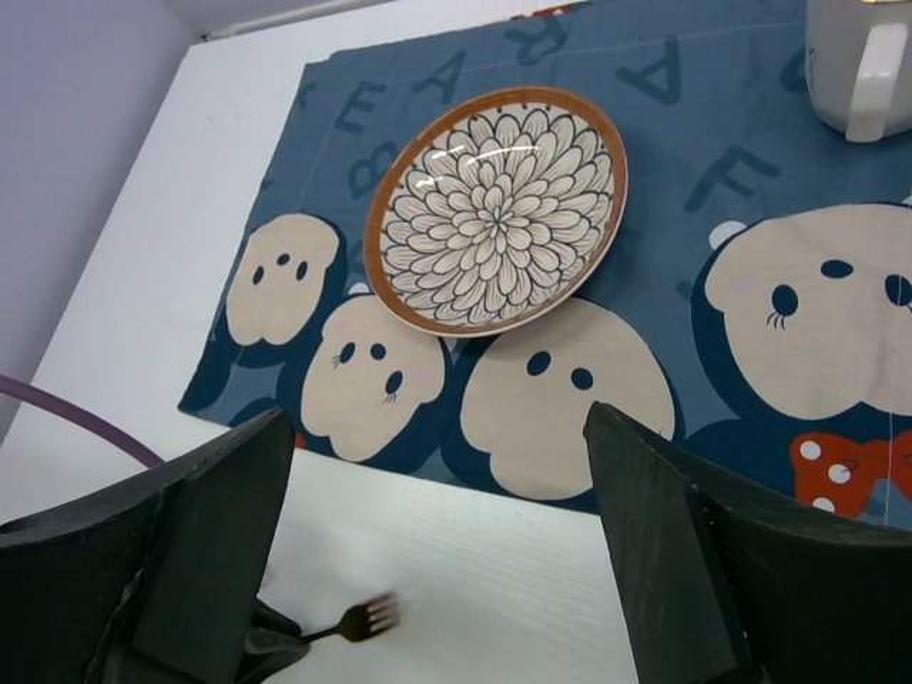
- hand lateral shift for the mug @ (855,64): Right 8 inches.
- the plate @ (495,211) offset from fingertips along pointing direction: 11 inches.
- the blue bear-print cloth @ (670,143) horizontal offset from tool tip: Right 6 inches.
- remaining stroke from the jaw tips to the blue bear-print cloth @ (670,143): 11 inches.
- the plate @ (495,211) lateral side vs the fingertips: Right.
